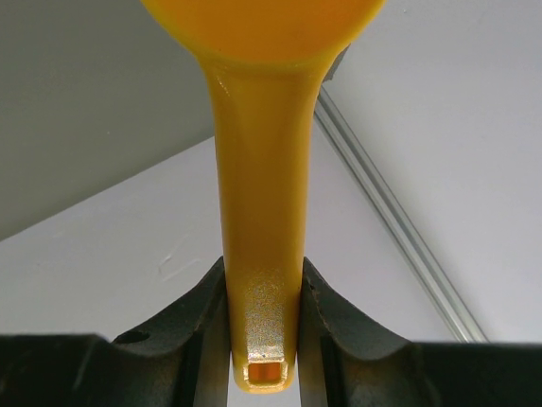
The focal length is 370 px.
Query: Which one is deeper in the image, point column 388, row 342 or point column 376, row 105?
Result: My answer is point column 376, row 105.
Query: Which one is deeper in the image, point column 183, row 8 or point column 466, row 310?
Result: My answer is point column 466, row 310.
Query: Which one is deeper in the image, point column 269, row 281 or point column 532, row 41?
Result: My answer is point column 532, row 41.
